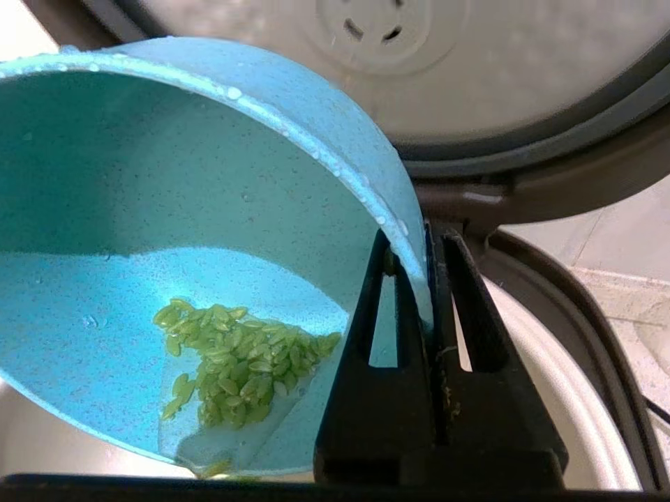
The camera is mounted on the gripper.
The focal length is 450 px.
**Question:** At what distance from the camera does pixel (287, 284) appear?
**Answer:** I'd estimate 18.7 centimeters.

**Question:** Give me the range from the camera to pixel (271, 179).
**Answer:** I'd say 16.2 centimeters.

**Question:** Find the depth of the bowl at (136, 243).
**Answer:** Looks like 18.2 centimeters.

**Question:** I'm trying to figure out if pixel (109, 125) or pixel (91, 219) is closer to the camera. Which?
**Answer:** Pixel (109, 125), I think.

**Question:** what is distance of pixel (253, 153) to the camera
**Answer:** Its depth is about 15.6 centimeters.

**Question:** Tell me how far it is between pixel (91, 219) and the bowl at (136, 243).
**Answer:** It's about 1.9 centimeters.

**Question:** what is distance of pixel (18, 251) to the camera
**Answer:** 15.7 centimeters from the camera.

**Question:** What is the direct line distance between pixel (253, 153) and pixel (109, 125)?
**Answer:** Looks like 4.4 centimeters.

